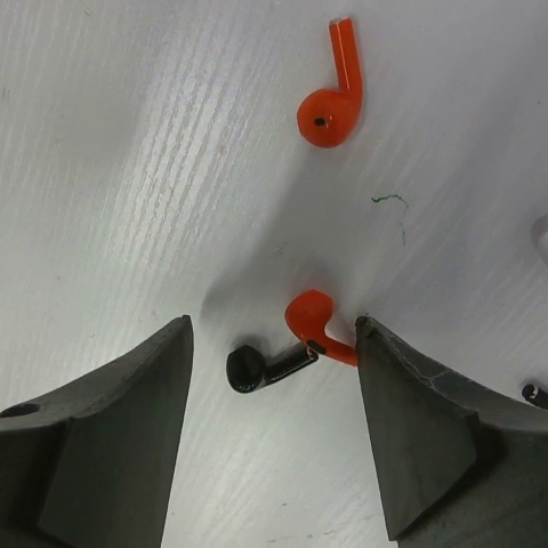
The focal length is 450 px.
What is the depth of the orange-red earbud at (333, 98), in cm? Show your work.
True span ≈ 2.9 cm
Edge pixels: (316, 145), (356, 40)
Span in the image = sqrt((356 - 316)^2 + (145 - 40)^2) = 112 px
Distance from the camera = focal length * true span / span in the image = 450 * 2.9 / 112 = 11.7 cm
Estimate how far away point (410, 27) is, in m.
0.115
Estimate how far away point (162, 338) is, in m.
0.120
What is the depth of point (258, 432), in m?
0.177
